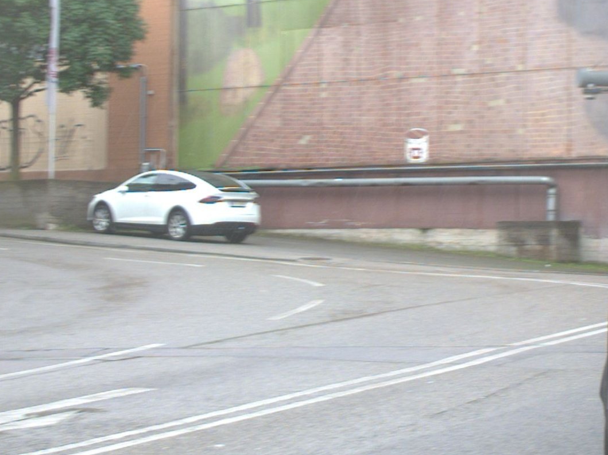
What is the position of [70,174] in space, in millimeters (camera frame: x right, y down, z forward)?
(-5896, -1334, 49665)

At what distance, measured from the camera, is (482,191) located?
5022 cm

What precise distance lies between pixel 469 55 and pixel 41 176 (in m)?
11.5

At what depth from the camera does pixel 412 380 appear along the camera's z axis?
47.6 feet

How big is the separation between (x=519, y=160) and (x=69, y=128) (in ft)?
51.1

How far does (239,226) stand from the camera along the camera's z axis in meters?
46.5

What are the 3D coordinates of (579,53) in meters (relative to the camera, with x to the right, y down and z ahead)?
(6.83, -4.30, 48.88)

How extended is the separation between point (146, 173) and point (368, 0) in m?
8.58

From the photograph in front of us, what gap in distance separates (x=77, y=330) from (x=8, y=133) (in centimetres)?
4137

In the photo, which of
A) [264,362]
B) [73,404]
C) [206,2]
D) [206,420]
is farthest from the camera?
[206,2]

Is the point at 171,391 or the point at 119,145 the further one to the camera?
the point at 119,145

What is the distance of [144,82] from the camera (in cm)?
5702

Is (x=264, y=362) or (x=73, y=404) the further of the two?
(x=264, y=362)

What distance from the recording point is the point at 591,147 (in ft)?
160

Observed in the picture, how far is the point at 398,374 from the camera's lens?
15068 mm

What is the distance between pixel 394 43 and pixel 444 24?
162 cm

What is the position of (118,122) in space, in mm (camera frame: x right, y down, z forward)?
(-5430, -3073, 57572)

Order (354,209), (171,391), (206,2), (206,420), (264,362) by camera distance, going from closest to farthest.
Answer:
1. (206,420)
2. (171,391)
3. (264,362)
4. (354,209)
5. (206,2)

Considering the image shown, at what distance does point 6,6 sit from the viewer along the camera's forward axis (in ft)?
165

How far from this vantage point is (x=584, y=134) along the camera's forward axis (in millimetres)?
48850

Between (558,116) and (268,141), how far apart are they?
908cm

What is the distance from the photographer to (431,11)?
51.5 metres

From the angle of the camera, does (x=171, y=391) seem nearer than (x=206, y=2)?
Yes
